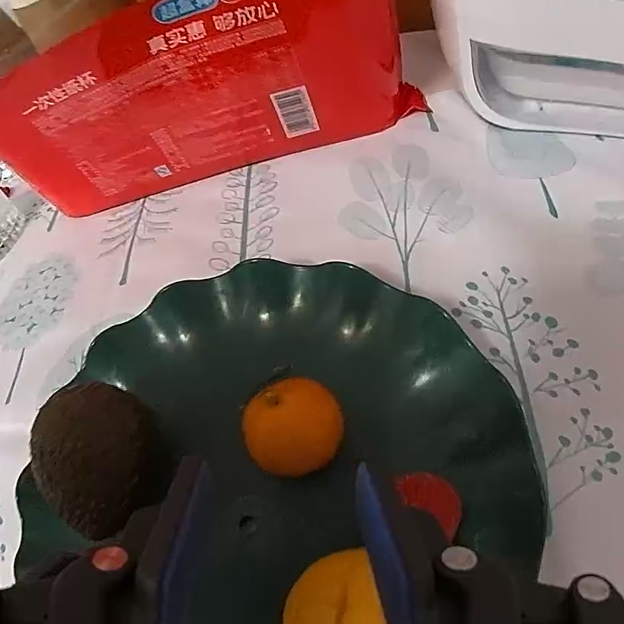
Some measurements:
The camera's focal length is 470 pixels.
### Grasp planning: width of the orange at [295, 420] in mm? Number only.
40

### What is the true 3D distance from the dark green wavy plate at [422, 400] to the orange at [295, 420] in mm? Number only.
55

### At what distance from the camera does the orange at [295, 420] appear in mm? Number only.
173

